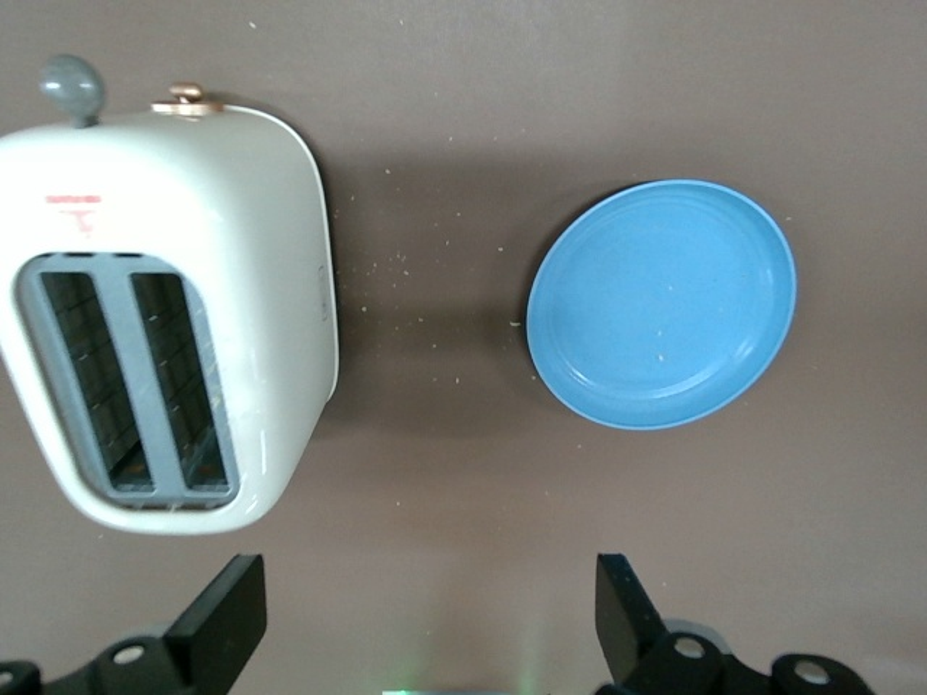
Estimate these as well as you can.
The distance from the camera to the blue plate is 43 cm.
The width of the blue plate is 20 cm.
